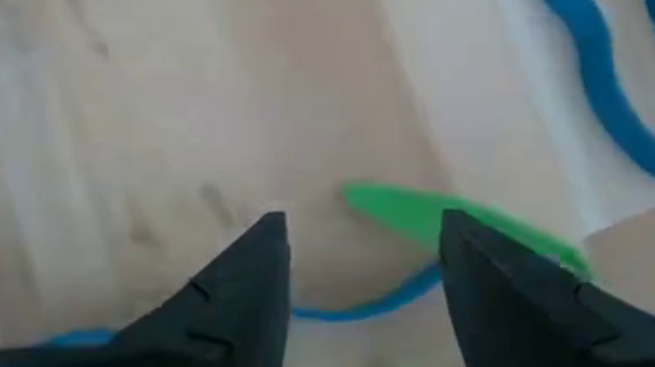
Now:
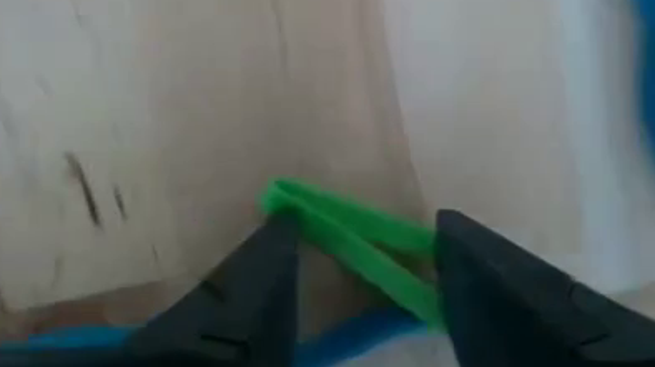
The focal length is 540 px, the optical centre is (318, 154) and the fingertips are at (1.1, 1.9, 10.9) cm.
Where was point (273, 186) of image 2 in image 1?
[351, 184]
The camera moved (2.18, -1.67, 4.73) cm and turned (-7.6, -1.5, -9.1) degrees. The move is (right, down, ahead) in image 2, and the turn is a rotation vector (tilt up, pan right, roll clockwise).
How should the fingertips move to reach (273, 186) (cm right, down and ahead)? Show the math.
Match in image 1: (351, 184)
Lens distortion: small
Without the rotation = (351, 184) rotated by (7.6, 1.5, 9.1) degrees = (366, 119)
Disparity in x = 366 − 273 = 93 px
Pixels from centre = 366 − 318 = 48 px
Depth = (focal length × move right − pixels from centre × move ahead) / disparity = (540 × 2.18 − 48 × 4.73) / 93 = (1177.2 − 227.04) / 93 = 950.16 / 93 = 10.2 cm
Right of the camera = (x − centre x) × depth / focal length = (273 − 318) × 10.2 / 540 = -0.8 cm
Down from the camera = (y − centre y) × depth / focal length = (186 − 154) × 10.2 / 540 = 0.6 cm
From the fingertips = (right, down, depth) − fingertips = (-0.8, 0.6, 10.2) − (1.1, 1.9, 10.9) = (-1.9, -1.3, -0.7) cm
Between the fingers? maybe
